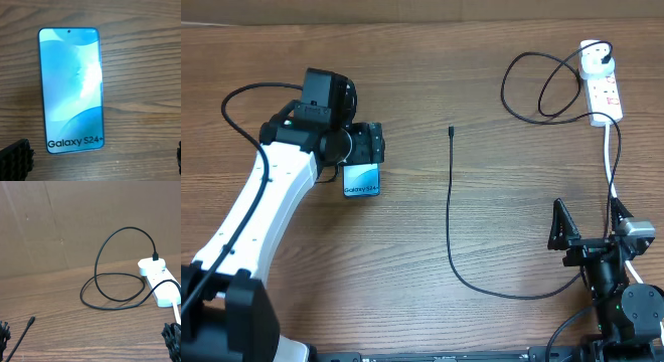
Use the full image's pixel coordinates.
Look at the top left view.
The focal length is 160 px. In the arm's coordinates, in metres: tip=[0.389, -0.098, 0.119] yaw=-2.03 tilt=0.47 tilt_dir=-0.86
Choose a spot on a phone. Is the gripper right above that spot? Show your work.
Phone: pixel (71, 90)
Going straight down, the gripper lands at: (81, 114)
Offset right in the picture ≈ -0.014 m
Offset up in the picture ≈ 0.031 m
Picture right, in the arm's axes = (cos(yaw), sin(yaw)) = (cos(-2.03), sin(-2.03)) = (-0.443, -0.896)
Picture up, in the arm's axes = (-sin(yaw), cos(yaw)) = (0.896, -0.443)
Move = offset right × picture right + offset up × picture up = -0.014 × (-0.443, -0.896) + 0.031 × (0.896, -0.443) = (0.034, -0.001) m
Target = tip + move = (0.389, -0.098) + (0.034, -0.001) = (0.423, -0.099) m
Distance to move = √(0.034² + (-0.001)²) = 0.034 m
Lined up (within 0.02 m)? 0.034 ≥ 0.02, so no
